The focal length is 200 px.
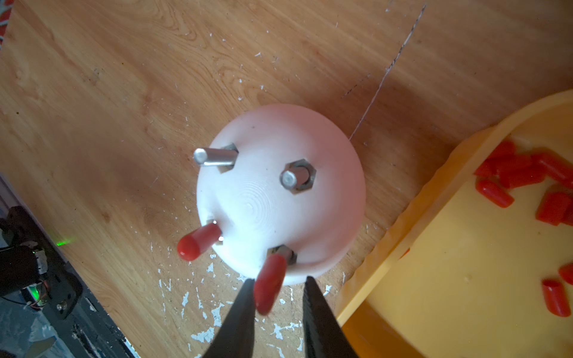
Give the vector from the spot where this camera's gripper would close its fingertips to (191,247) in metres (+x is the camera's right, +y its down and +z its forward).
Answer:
(-0.045, -0.016, 0.005)

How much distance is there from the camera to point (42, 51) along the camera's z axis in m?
0.321

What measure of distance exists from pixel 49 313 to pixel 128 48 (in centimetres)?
44.2

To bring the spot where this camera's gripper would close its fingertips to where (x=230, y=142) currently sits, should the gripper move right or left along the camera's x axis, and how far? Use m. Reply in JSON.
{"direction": "left", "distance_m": 0.031}

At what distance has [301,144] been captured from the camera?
11.2cm

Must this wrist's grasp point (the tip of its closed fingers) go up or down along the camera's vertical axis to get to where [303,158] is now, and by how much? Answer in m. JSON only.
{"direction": "up", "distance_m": 0.059}

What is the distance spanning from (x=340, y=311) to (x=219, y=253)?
9.9 centimetres

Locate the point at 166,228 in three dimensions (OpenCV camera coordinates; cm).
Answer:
(-15.3, 6.8, 26.8)

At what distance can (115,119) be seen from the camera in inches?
11.18

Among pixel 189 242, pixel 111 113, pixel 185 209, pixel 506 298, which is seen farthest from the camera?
pixel 111 113

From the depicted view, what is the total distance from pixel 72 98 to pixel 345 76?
398 millimetres

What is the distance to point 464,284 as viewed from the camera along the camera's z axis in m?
0.175

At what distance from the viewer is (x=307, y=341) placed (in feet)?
0.276

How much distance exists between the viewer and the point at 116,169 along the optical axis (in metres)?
0.288

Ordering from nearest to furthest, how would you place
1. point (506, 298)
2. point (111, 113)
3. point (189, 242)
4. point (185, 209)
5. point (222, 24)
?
point (189, 242), point (506, 298), point (222, 24), point (185, 209), point (111, 113)

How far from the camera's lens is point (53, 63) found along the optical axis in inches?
12.42

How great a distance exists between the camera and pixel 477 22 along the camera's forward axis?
0.164 m

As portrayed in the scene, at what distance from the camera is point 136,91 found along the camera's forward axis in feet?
0.887

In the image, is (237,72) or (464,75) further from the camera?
(237,72)

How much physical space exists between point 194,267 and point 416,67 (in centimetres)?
31.7

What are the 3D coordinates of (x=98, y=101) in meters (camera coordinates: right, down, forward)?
(-0.266, -0.099, 0.292)

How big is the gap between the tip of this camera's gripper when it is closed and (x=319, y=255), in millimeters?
31

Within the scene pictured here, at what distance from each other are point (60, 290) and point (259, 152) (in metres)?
0.452

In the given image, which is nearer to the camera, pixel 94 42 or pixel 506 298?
pixel 506 298

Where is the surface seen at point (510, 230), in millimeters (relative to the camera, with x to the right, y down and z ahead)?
(188, 43, 164)

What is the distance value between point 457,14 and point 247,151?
0.685 feet
